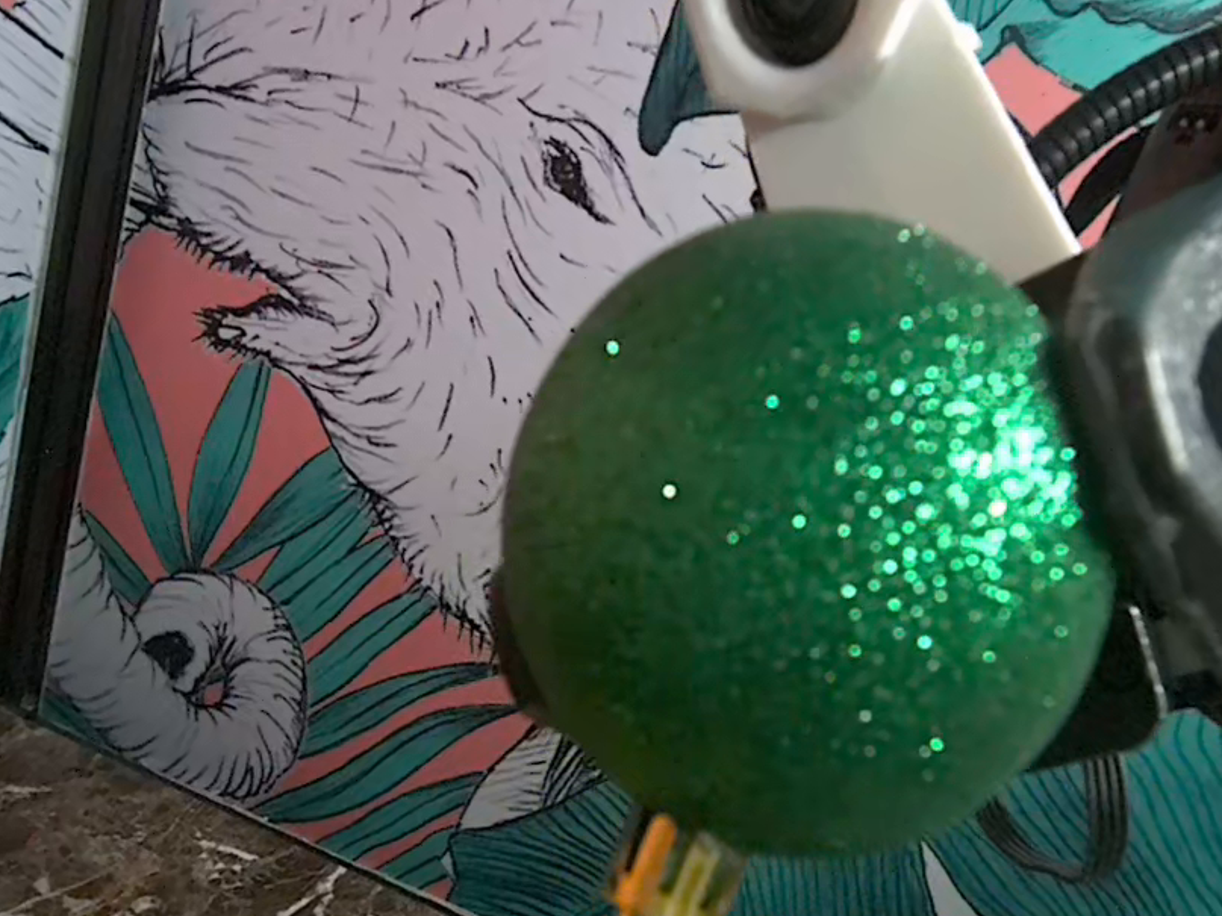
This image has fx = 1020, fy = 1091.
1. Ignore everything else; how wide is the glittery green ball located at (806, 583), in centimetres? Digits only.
4.9
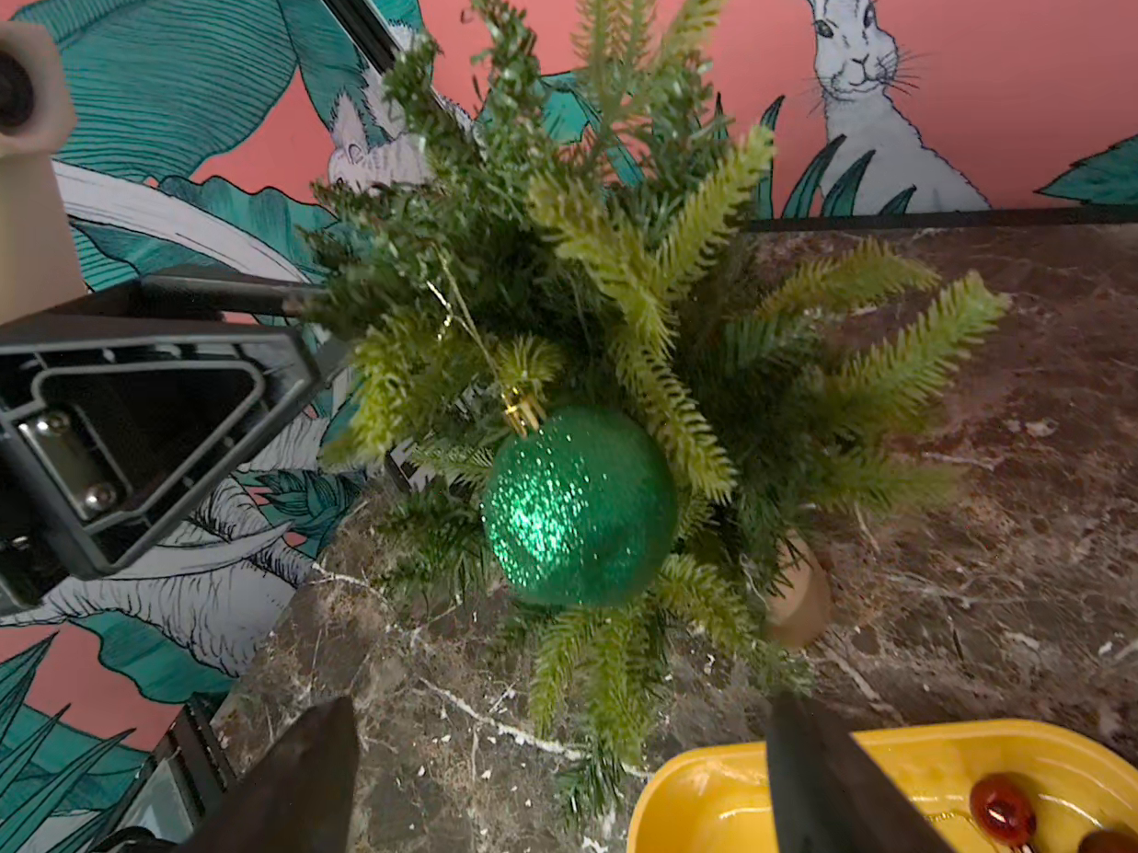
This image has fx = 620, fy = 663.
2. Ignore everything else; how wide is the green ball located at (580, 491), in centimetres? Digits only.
5.3
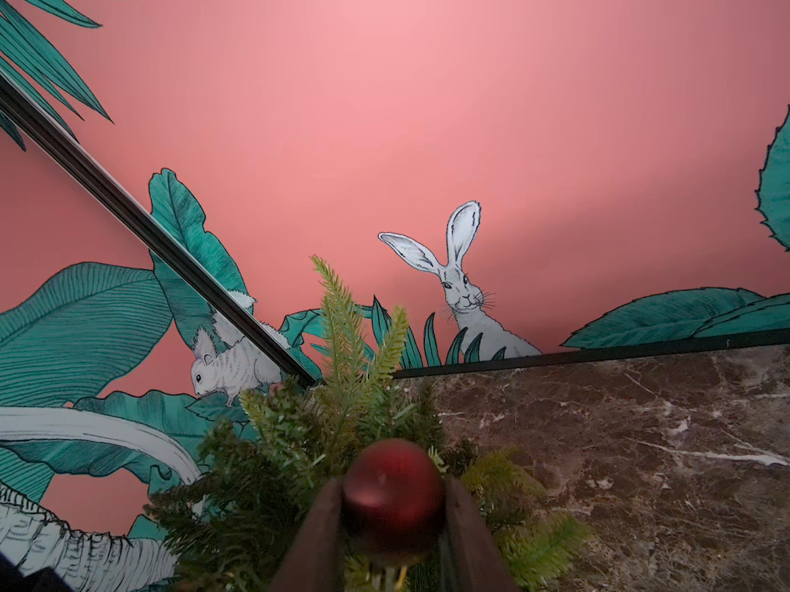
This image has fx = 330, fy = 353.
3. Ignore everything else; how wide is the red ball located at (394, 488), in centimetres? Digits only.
2.5
